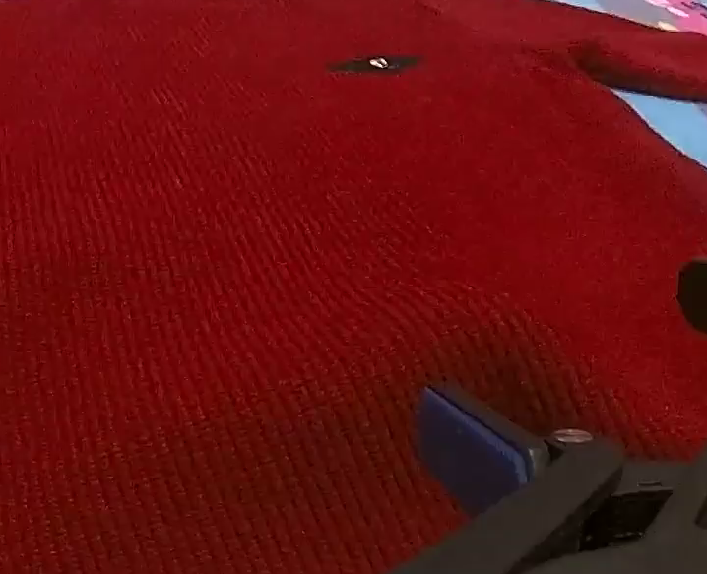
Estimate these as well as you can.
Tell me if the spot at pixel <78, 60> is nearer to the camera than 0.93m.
Yes
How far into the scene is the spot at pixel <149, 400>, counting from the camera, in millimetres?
About 254mm
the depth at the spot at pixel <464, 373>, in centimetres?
About 26.7cm
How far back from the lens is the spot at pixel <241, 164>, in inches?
About 14.5in
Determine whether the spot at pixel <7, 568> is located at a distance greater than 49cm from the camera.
No
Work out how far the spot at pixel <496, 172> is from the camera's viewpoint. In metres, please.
About 0.402m
